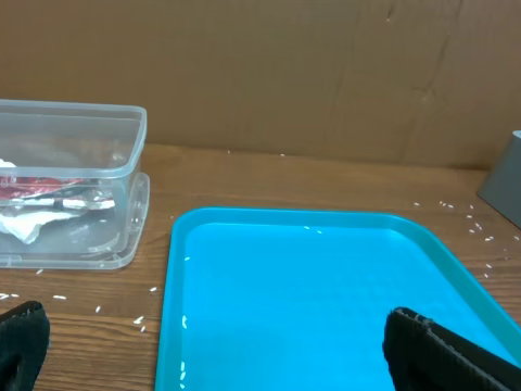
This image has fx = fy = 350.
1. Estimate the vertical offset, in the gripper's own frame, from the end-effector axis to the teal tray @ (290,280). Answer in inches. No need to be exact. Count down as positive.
6
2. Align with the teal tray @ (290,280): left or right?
right
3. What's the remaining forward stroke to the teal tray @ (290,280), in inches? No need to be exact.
8
